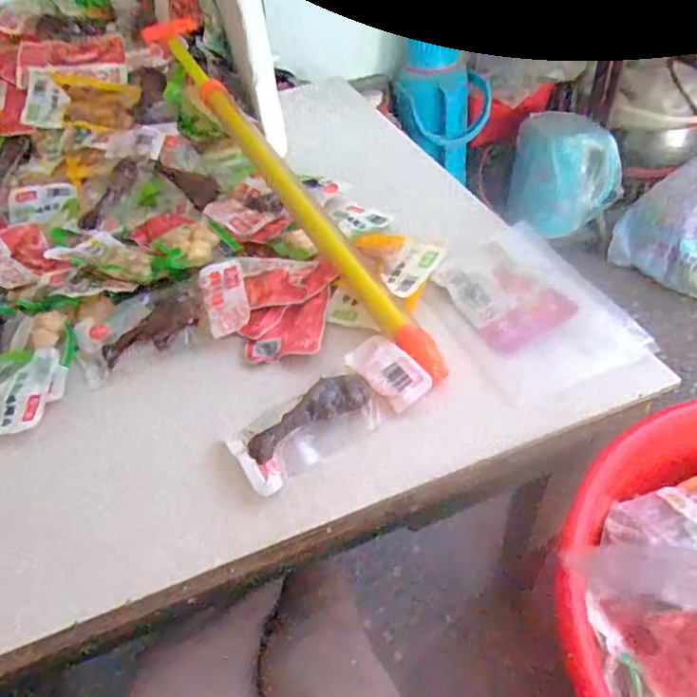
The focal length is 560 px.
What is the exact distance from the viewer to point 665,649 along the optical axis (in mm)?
454

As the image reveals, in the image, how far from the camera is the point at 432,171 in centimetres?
70.1

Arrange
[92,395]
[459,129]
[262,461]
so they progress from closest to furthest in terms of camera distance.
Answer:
[262,461], [92,395], [459,129]

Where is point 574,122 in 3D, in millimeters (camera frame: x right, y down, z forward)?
(437, -437, 1086)

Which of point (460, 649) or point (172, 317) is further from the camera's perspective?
point (460, 649)

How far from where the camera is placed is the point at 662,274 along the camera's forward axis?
1162 mm

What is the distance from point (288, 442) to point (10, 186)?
51.0cm

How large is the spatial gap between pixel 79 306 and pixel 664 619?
0.581 meters

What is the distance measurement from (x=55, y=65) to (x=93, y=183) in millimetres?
178

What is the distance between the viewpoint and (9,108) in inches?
27.29

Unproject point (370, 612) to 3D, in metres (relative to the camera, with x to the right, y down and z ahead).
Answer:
(0.032, 0.376, 0.800)

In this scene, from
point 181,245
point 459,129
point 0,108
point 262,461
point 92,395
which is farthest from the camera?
point 459,129

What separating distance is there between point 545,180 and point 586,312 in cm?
73.7

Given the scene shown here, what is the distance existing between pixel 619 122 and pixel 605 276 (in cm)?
31.5

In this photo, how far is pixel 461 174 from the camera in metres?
1.206

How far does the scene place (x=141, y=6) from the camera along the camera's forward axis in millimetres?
737

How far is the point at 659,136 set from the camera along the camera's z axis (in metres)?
1.153

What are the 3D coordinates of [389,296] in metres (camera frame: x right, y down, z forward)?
(0.037, -0.047, 0.507)

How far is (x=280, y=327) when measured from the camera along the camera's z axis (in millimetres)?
520

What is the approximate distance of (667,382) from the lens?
1.489ft

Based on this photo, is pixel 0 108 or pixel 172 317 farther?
pixel 0 108

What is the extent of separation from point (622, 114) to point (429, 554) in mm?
944
